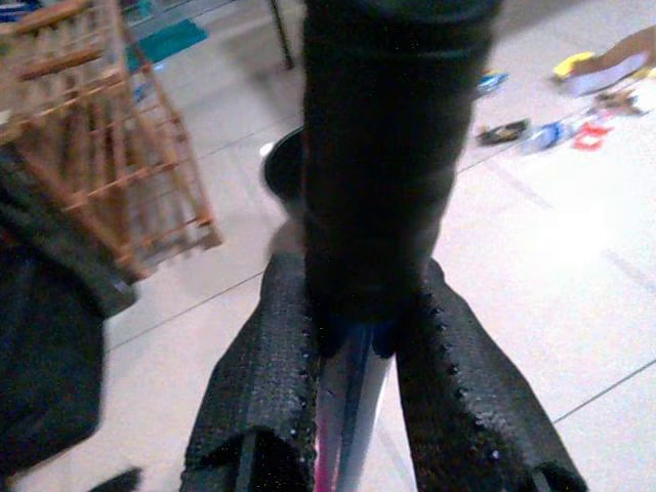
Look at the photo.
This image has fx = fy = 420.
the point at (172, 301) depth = 36.9 inches.
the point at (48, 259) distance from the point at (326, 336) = 36.5 inches.
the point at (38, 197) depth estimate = 30.4 inches.
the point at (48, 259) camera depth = 32.3 inches.
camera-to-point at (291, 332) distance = 2.6 inches.
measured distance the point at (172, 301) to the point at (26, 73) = 20.6 inches.
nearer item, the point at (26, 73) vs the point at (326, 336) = The point at (326, 336).
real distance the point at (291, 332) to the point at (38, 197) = 35.2 inches.
